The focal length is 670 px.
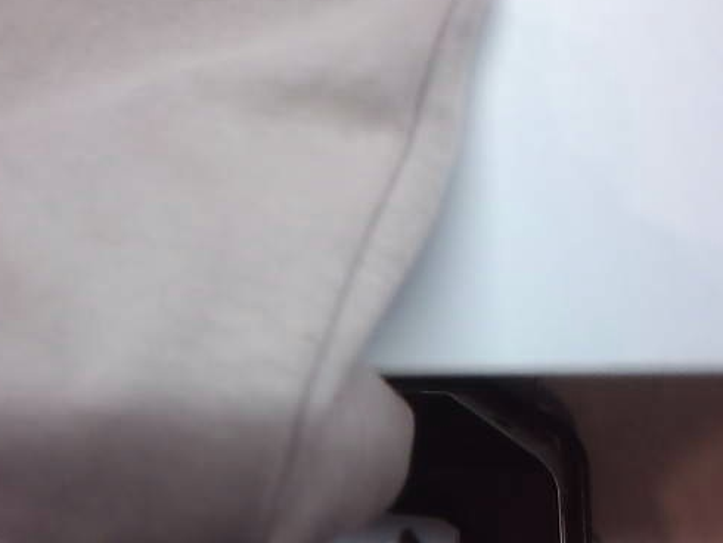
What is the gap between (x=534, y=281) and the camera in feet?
0.300

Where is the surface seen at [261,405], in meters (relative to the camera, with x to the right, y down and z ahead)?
(-0.010, 0.013, 0.067)

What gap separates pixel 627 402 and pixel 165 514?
841 millimetres

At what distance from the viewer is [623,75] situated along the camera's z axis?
0.084 metres

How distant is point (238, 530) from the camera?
6.6cm

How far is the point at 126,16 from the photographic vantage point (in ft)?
0.340

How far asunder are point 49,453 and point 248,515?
21 millimetres

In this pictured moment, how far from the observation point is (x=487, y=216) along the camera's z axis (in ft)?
0.302

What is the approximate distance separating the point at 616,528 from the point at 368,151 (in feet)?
2.895

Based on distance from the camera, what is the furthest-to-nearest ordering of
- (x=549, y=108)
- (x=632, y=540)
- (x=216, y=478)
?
(x=632, y=540)
(x=549, y=108)
(x=216, y=478)

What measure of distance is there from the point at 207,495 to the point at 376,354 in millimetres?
40

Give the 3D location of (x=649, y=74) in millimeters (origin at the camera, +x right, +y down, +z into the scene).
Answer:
(35, -24, 83)

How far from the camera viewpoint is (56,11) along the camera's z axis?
0.353 ft

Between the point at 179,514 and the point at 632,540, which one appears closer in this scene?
the point at 179,514

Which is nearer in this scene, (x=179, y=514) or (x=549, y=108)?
(x=179, y=514)

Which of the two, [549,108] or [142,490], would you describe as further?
[549,108]

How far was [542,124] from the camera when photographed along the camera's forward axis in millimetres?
88

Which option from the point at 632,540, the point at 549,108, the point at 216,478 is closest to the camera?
the point at 216,478

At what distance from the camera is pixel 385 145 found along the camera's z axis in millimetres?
88

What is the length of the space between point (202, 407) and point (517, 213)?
1.93 inches

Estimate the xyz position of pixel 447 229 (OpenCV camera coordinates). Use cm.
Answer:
(1.2, -0.6, 9.4)

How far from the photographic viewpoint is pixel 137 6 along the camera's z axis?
0.103 meters

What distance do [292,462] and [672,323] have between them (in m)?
0.052
